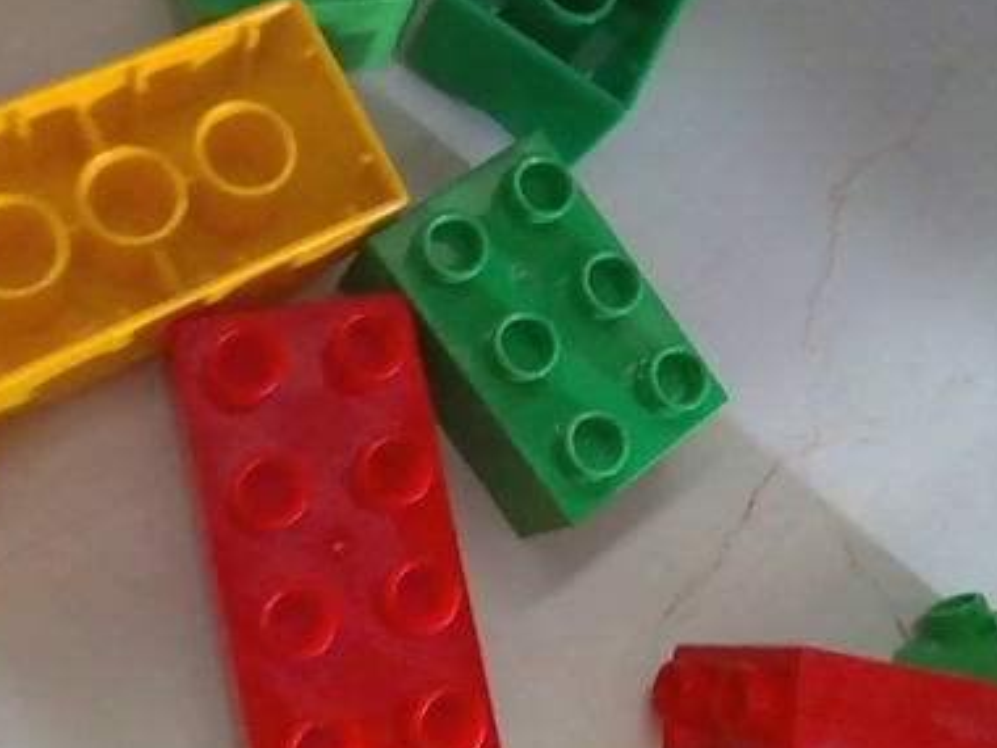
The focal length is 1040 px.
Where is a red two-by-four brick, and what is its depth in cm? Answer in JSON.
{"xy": [324, 499], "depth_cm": 12.7}
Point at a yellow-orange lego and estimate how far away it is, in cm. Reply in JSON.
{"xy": [203, 171], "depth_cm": 12.9}
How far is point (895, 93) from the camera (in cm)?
18.8
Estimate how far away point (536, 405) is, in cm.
13.9
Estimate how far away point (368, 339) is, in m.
0.131
